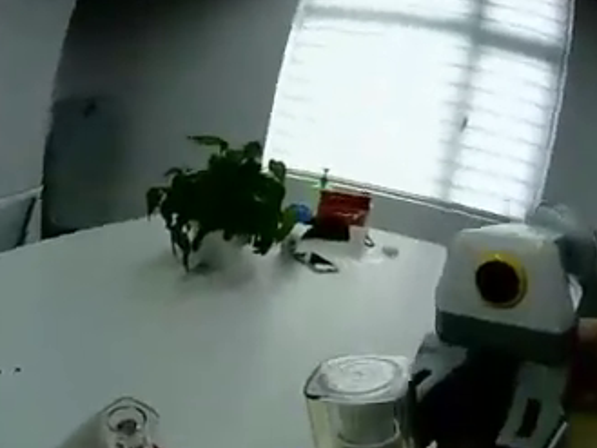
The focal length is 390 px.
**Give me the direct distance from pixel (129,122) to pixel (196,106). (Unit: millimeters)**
It's about 651 mm.

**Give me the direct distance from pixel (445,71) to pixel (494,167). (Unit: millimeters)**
It's about 677 mm.

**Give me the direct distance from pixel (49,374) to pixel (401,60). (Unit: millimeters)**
It's about 2374 mm.

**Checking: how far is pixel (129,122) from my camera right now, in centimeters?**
Pixel (129,122) sits about 281.6 cm away.

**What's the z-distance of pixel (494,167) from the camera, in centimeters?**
Somewhere near 209.6 cm.

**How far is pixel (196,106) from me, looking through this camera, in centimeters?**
It's roughly 263.1 cm from the lens.

